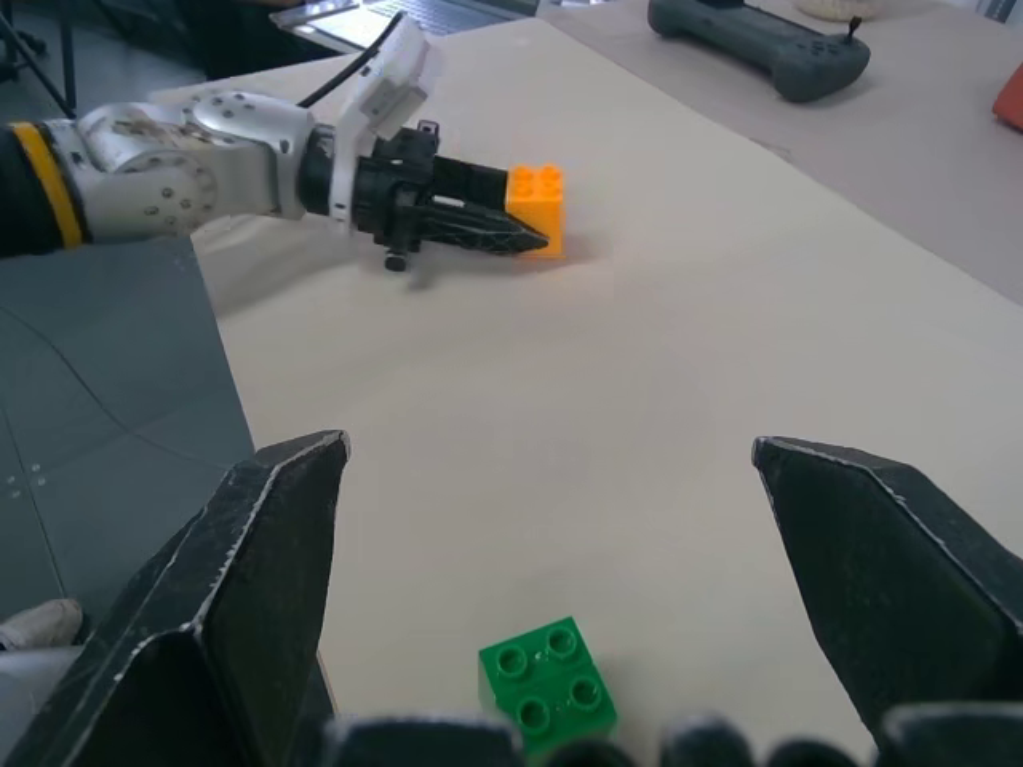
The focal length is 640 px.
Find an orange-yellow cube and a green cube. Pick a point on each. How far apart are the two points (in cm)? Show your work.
Orange-yellow cube: at (531, 198), depth ≈ 35.6 cm
Green cube: at (541, 679), depth ≈ 18.1 cm
Difference across the image ≈ 18.9 cm
Depth difference = 35.6 - 18.1 = 17.5 cm
Straight-line distance = sqrt(difference across the image^2 + depth difference^2) = sqrt(18.9^2 + 17.5^2) = 25.8 cm
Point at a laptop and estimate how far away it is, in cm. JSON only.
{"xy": [331, 31], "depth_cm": 90.9}
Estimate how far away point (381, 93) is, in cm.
32.7
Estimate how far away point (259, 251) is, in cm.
38.9
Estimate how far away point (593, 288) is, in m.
0.35
